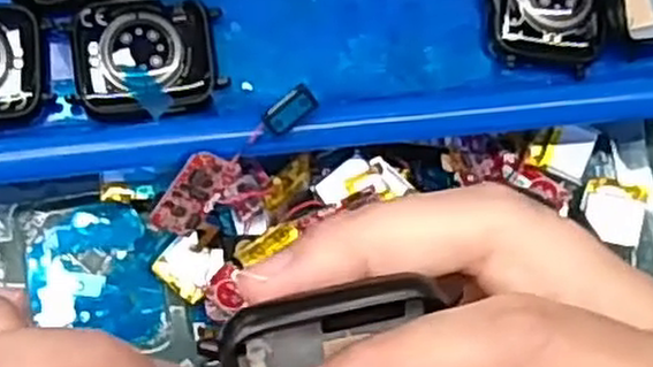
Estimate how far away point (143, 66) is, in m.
0.249
